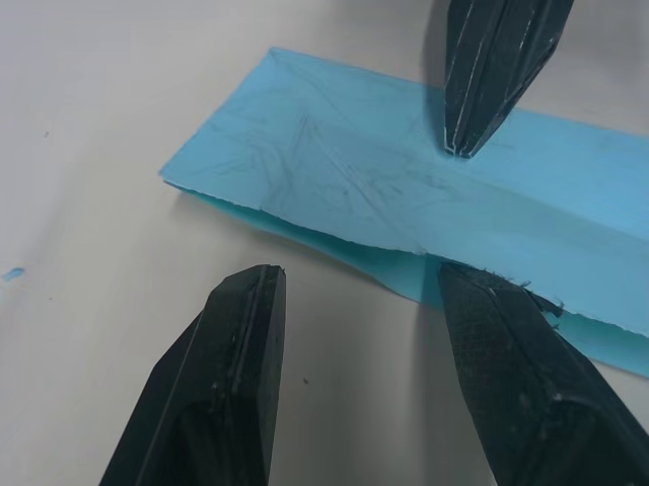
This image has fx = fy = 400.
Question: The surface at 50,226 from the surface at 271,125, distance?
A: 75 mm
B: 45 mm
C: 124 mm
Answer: A: 75 mm

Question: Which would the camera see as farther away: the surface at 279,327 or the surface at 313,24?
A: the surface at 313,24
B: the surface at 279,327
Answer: A: the surface at 313,24

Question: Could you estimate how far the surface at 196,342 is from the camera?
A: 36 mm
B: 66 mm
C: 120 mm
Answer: B: 66 mm

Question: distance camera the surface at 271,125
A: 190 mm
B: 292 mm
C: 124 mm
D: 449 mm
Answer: C: 124 mm

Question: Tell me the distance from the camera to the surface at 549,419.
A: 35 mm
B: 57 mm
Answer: B: 57 mm

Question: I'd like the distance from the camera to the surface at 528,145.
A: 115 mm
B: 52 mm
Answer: A: 115 mm

